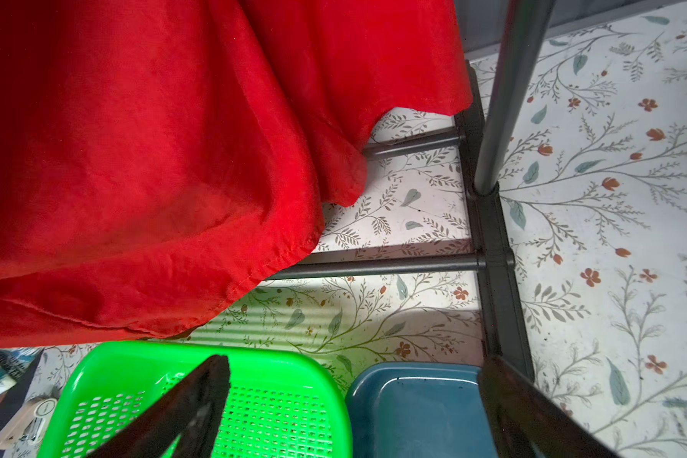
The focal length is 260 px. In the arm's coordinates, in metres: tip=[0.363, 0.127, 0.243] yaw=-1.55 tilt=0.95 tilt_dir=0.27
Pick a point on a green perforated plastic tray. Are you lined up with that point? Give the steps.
Green perforated plastic tray: at (285, 415)
Going straight down, the gripper lands at: (413, 362)
Offset right in the image ~ -0.169 m
Offset up in the image ~ -0.058 m
Image right, in the arm's axes = (cos(yaw), sin(yaw)) = (cos(-1.55), sin(-1.55)) = (0.021, -1.000)
Image up, in the arm's axes = (-sin(yaw), cos(yaw)) = (1.000, 0.021)
Move = offset right * image right + offset up * image up = -0.169 * (0.021, -1.000) + (-0.058) * (1.000, 0.021) = (-0.062, 0.168) m
New position = tip + move = (0.363, 0.127) + (-0.062, 0.168) = (0.301, 0.295) m
Length of the move = sqrt((-0.062)**2 + 0.168**2) = 0.179 m
Lined up (within 0.02 m)? 0.179 >= 0.02, so no
